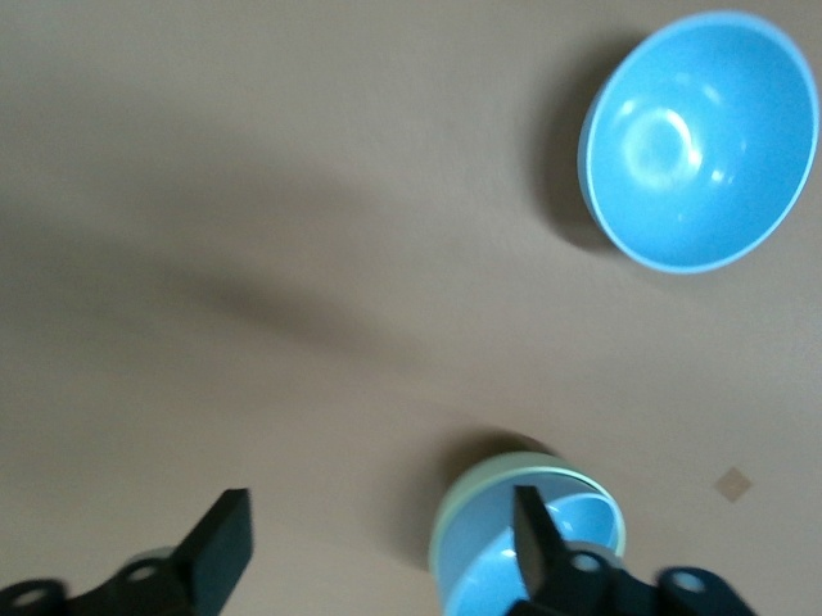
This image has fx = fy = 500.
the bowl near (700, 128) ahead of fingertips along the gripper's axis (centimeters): 15.9
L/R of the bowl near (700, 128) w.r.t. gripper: right
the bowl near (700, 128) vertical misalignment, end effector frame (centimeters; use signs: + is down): -16.4
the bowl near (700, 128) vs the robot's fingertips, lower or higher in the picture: higher
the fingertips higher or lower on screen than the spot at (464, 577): higher
